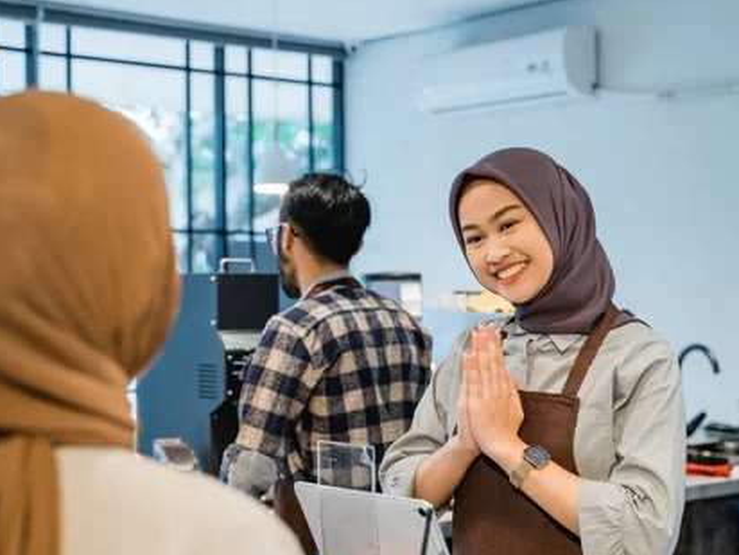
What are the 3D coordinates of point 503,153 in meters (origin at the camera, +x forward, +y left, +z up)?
(2.23, -0.23, 0.21)

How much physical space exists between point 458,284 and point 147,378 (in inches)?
153

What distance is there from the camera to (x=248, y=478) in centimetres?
284

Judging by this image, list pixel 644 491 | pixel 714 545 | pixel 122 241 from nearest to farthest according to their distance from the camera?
pixel 122 241
pixel 644 491
pixel 714 545

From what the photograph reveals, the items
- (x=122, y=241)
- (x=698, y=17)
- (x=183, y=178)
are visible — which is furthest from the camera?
(x=183, y=178)

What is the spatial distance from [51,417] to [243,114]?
887 centimetres

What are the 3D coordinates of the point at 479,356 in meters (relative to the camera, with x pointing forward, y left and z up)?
(2.15, -0.18, -0.13)

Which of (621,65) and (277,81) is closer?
(621,65)

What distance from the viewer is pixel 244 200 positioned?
966cm

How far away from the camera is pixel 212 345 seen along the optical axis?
469 centimetres

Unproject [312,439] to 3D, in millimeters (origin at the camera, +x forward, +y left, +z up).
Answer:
(2921, 129, -368)

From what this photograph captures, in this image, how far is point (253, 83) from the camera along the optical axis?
962 cm

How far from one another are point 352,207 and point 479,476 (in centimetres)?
103

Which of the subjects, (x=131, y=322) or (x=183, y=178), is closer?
(x=131, y=322)

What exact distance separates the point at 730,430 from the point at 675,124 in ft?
9.18

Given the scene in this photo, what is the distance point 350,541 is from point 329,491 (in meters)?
0.08

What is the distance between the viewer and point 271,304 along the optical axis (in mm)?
4875

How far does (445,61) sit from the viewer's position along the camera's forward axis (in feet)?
28.3

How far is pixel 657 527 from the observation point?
198 cm

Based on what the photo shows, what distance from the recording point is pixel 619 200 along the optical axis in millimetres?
7744

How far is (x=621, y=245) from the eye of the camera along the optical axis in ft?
25.5

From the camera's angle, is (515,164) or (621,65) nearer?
(515,164)

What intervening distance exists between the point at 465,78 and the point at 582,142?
0.95m
